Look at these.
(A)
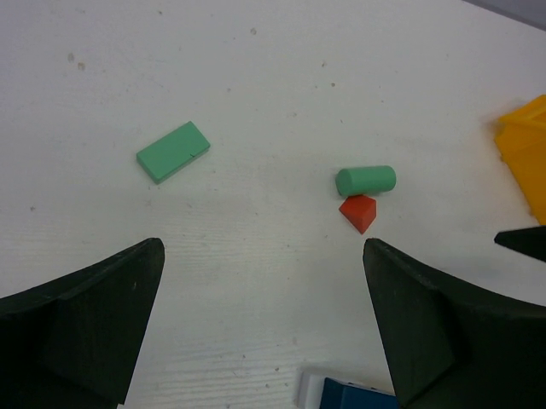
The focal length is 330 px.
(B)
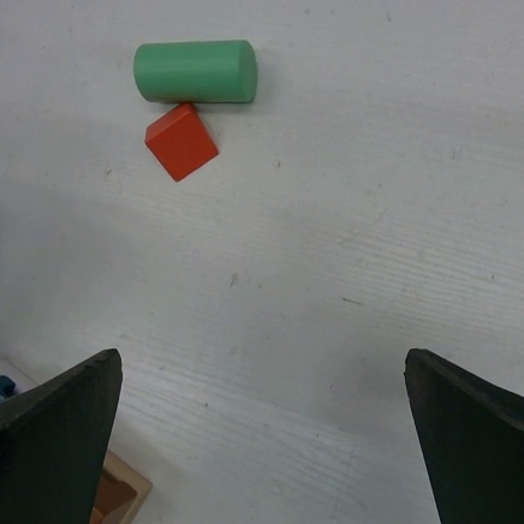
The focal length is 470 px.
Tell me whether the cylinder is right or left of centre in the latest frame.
left
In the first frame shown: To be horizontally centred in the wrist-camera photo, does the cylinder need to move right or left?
left
